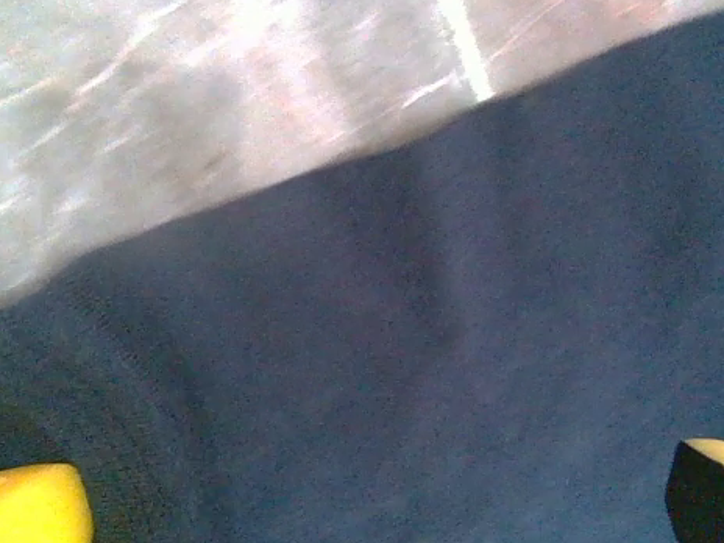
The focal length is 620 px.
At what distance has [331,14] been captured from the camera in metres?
0.09

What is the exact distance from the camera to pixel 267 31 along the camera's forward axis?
90 mm

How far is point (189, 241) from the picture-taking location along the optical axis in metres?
0.09

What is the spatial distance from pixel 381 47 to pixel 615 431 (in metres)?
0.09

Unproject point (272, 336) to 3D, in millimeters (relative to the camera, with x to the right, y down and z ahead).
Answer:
(-14, 10, 98)

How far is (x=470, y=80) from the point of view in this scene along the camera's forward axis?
10.3 cm

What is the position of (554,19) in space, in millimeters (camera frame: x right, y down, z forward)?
(34, -44, 105)

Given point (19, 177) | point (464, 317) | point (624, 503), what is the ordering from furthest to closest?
point (624, 503) > point (464, 317) > point (19, 177)

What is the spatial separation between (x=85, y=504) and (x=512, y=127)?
93mm

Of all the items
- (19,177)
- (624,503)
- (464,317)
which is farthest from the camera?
(624,503)

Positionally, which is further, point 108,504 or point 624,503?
point 624,503

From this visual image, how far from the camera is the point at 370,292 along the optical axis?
0.339ft

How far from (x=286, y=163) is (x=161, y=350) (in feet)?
0.11

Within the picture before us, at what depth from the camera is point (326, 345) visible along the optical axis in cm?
10.2

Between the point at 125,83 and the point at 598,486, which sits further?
the point at 598,486

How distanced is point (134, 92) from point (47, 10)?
0.049 feet

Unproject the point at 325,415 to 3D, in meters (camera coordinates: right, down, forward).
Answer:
(-0.006, 0.024, 0.102)

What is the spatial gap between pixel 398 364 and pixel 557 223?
0.04 metres

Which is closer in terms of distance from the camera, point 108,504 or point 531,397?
point 108,504

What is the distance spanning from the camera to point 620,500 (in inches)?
5.18

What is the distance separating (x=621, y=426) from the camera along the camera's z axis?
0.13 m

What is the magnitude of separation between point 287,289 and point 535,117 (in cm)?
5.3

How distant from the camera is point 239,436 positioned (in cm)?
9.8
